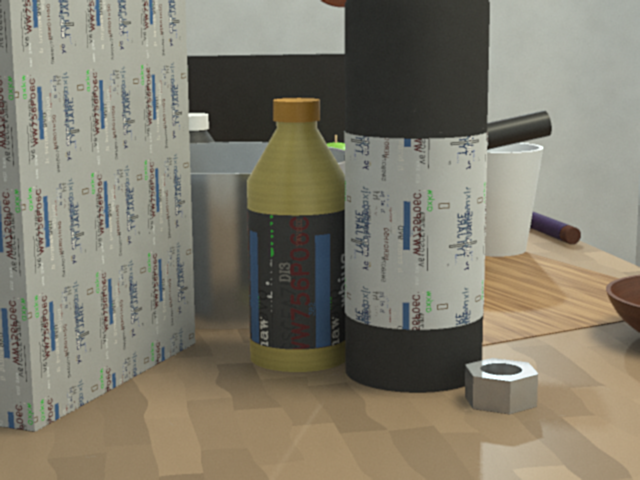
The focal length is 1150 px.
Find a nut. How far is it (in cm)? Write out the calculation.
Position in the image: (501, 386)
Endpoints: (465, 386), (537, 386)
Size in the image = 537 - 465 = 72 px
Real size ~ 4.2 cm
Depth = focal length * real size / size in the image = 1150 * 4.2 / 72 = 67.1 cm
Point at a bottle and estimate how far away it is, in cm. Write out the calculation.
Position in the image: (296, 246)
Endpoints: (296, 98), (296, 371)
Size in the image = 371 - 98 = 273 px
Real size ~ 17.5 cm
Depth = focal length * real size / size in the image = 1150 * 17.5 / 273 = 73.7 cm
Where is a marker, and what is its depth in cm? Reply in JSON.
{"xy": [555, 228], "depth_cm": 115.5}
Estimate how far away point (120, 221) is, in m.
0.71
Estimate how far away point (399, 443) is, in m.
0.62
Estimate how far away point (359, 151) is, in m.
0.69
